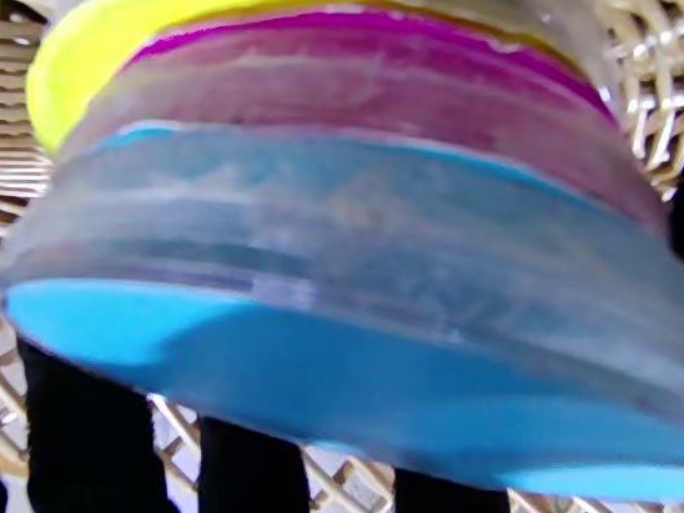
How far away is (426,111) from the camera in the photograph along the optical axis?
63mm

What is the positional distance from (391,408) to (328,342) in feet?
0.056

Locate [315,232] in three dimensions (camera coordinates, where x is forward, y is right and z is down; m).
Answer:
(0.056, -0.002, -0.002)

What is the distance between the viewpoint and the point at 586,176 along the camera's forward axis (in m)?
0.068

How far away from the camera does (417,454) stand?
0.300 ft

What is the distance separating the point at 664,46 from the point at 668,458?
0.075 m

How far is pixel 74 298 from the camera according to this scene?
6.7cm

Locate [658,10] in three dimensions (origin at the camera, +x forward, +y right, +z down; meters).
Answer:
(0.113, 0.049, -0.039)

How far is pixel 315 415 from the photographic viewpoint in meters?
0.085

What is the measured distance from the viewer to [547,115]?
0.069 meters

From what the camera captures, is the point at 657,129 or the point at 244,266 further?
the point at 657,129

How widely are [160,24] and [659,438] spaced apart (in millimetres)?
67

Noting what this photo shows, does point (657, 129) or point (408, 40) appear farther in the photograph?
point (657, 129)

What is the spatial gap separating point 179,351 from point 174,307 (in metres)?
0.012

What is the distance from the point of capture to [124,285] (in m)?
0.061

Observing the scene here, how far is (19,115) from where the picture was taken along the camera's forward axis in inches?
5.03

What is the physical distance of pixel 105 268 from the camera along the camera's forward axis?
6.1cm

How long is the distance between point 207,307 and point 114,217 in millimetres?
12

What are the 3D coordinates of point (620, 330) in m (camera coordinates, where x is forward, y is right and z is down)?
(0.061, 0.023, 0.006)

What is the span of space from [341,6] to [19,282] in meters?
0.044
